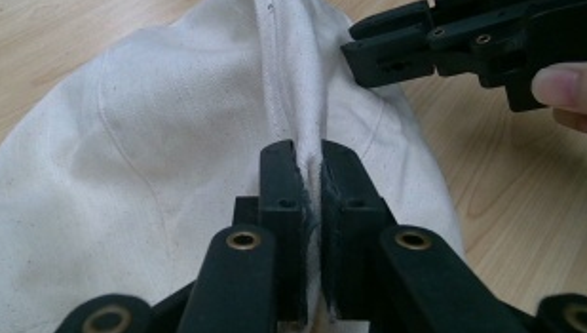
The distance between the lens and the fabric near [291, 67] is 131 millimeters.
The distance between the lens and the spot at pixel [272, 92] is 135 millimeters.
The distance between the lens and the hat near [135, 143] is 161 millimeters.
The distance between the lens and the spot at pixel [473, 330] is 53 millimeters.
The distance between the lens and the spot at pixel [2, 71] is 225 millimeters.
